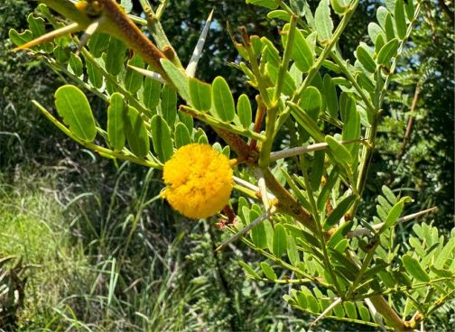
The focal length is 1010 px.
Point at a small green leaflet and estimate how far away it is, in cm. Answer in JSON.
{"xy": [76, 112], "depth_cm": 16.3}
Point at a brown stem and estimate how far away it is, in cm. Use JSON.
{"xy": [410, 123], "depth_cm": 37.1}
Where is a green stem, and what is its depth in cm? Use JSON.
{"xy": [319, 226], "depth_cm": 16.9}
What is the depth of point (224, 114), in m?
0.15
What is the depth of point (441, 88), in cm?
35.7
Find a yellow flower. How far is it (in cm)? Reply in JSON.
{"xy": [198, 180], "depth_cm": 14.1}
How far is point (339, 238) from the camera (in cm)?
17.2
